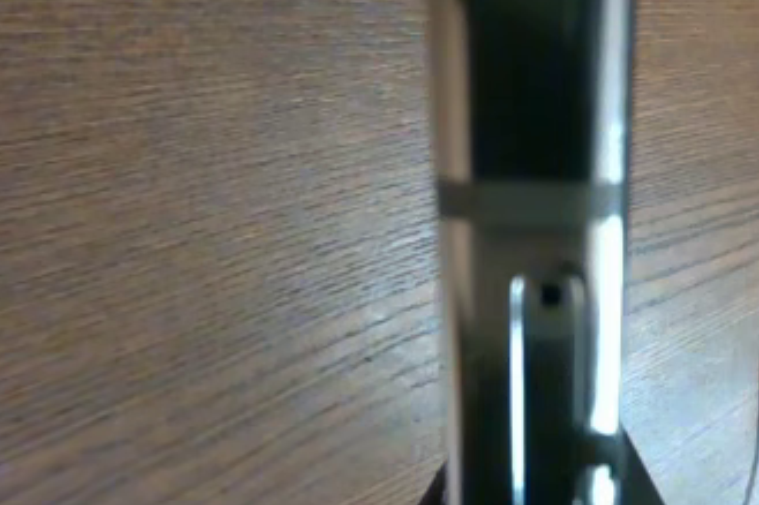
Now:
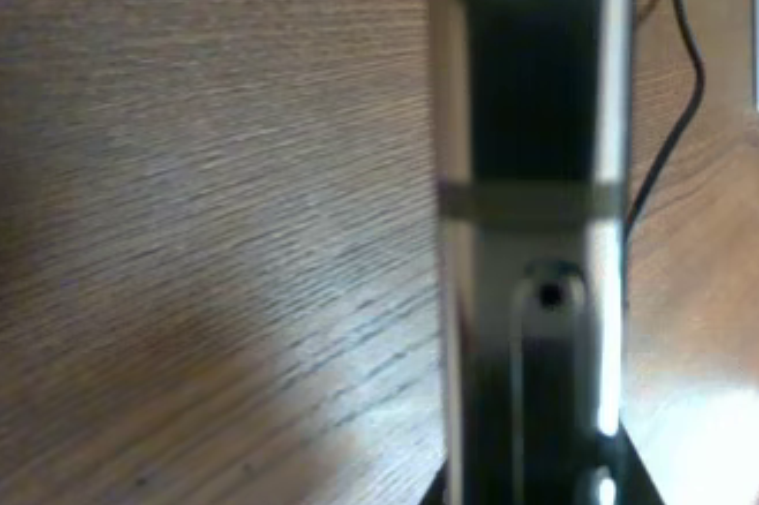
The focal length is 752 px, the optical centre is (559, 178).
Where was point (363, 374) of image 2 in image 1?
hidden
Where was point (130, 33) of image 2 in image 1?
[405, 15]
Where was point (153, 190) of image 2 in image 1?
[405, 142]
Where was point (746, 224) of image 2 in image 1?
out of view
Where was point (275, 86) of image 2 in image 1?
hidden
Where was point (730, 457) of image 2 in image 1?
out of view
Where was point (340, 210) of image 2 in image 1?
hidden
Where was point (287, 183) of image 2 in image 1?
hidden
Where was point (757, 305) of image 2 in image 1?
out of view
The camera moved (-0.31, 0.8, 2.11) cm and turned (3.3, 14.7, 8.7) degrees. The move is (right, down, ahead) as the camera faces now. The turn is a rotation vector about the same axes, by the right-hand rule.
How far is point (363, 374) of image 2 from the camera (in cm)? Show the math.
Match in image 1: hidden, so can't triangulate
Depth by eye ≈ 19.2 cm
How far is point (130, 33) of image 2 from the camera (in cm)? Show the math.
Match in image 1: (405, 15)
Lens distortion: small
Corrected for the turn = (405, 15) rotated by (-3.3, -14.7, -8.7) degrees = (169, 89)
Shift in y = 89 - 33 = 56 px
Pixels from centre = 89 - 178 = -89 px
Depth = (focal length * move down - pixels from centre * move ahead) / shift = (752 * 0.8 - (-89) * 2.11) / 56 = (601.6 - (-187.79)) / 56 = 789.39 / 56 = 14.1 cm
